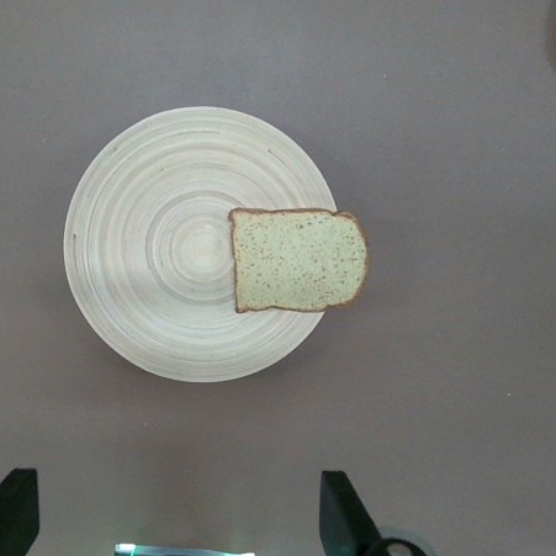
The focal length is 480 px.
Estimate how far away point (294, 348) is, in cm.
53.9
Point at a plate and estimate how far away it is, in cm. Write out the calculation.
Location: (160, 269)
Edge pixels: (181, 380), (212, 108)
Size in the image = sqrt((212 - 181)**2 + (380 - 108)**2) = 274 px
True size ~ 30.0 cm
Distance from the camera = focal length * true size / size in the image = 480 * 30.0 / 274 = 52.6 cm
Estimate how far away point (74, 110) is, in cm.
51.4
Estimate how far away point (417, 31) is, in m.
0.487
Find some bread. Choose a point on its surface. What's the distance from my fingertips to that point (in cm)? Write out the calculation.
Where the fingertips would meet: pixel (182, 479), depth ~ 16.4 cm
Bread: pixel (298, 259), depth ~ 50.5 cm
Forward = object depth - fingertip depth = 50.5 - 16.4 = 34.1 cm
Right of the fingertips ~ 10.2 cm
Down from the fingertips ~ -10.4 cm
Straight-line distance = sqrt(forward**2 + right**2 + down**2) = sqrt(34.1**2 + 10.2**2 + (-10.4)**2) = 37.1 cm
